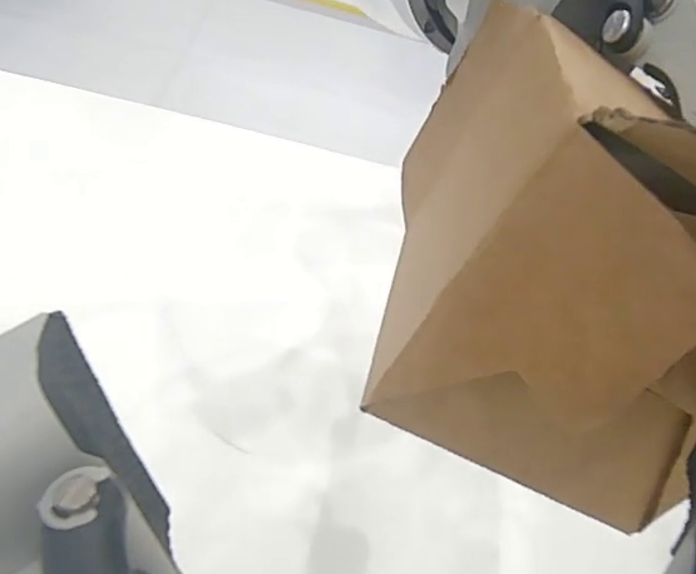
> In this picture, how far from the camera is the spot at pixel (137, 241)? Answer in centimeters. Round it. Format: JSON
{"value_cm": 43}
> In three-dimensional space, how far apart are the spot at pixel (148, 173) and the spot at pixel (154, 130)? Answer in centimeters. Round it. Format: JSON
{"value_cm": 7}
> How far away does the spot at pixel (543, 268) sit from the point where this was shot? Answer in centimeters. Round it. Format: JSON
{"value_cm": 10}
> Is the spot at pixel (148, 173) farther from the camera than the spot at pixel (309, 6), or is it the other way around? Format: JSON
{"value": "spot at pixel (309, 6)"}
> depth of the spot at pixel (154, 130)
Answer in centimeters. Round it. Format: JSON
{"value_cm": 54}
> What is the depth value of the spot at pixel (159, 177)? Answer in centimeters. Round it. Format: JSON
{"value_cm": 49}
